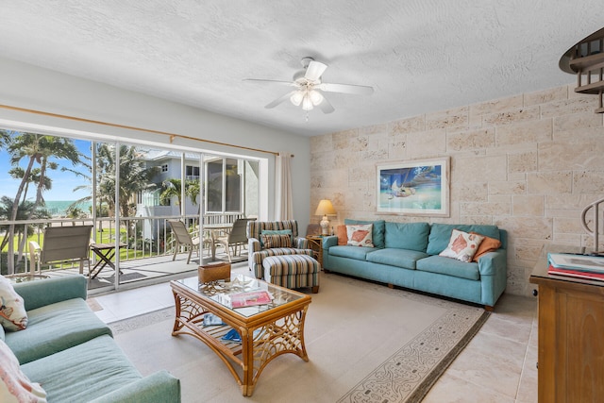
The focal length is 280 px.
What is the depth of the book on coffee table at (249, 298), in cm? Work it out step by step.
Edges: (227, 301), (271, 296)
Physical size ≈ 33.3 cm
Size in pixels = √((271 − 227)² + (301 − 296)²) = 44 px
Distance from the camera = focal length × physical size / size in pixels = 280 × 33.3 / 44 = 211.9 cm
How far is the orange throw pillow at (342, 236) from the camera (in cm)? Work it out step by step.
Edges: (340, 224), (343, 245)
Physical size ≈ 35.6 cm
Size in pixels = √((343 − 340)² + (245 − 224)²) = 21 px
Distance from the camera = focal length × physical size / size in pixels = 280 × 35.6 / 21 = 474.7 cm
